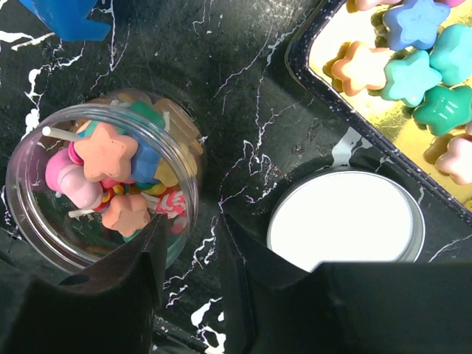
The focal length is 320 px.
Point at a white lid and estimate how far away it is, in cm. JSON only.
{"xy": [342, 219], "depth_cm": 18.6}
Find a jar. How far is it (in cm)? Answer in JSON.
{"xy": [71, 197], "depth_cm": 14.2}
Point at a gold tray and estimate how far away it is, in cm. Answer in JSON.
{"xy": [353, 25], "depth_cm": 14.7}
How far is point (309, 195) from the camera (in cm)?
18.4
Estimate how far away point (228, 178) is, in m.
0.189
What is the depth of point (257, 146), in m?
0.179
